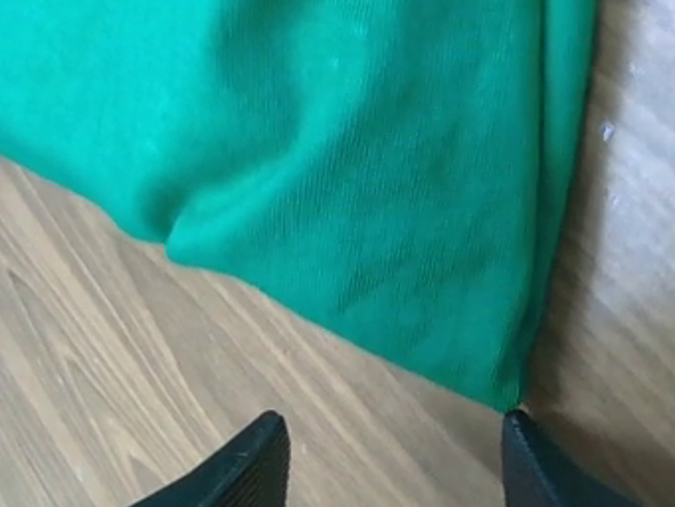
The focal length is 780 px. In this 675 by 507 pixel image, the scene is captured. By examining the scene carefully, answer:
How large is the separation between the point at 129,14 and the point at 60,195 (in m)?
0.105

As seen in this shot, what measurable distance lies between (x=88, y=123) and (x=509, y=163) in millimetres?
109

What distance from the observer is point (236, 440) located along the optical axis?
13.1 centimetres

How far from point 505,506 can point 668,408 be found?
4.4 centimetres

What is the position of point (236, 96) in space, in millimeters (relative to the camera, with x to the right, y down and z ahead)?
(-15, -24, 126)

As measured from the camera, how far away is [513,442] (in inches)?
5.05

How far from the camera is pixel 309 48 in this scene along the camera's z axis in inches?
4.77

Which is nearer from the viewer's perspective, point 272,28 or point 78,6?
point 272,28

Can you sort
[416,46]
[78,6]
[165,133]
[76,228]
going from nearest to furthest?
[416,46] → [165,133] → [78,6] → [76,228]

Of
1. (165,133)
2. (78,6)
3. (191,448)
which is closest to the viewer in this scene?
(165,133)

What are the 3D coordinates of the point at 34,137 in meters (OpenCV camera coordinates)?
(-0.077, -0.029, 0.212)

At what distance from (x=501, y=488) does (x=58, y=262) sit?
18.1 centimetres

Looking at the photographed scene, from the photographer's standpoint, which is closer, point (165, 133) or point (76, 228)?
point (165, 133)

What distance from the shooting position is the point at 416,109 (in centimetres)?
11.9

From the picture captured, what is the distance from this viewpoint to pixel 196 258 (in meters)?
0.152

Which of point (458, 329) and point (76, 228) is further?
point (76, 228)

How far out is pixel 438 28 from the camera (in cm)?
11.6

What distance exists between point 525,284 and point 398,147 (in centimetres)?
3.1

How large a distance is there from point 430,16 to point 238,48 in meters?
0.029

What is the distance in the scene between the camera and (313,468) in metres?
0.195

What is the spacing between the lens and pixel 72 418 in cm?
29.1

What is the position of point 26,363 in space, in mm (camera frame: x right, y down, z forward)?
(-119, 43, 311)

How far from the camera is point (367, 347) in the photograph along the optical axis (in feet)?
0.470
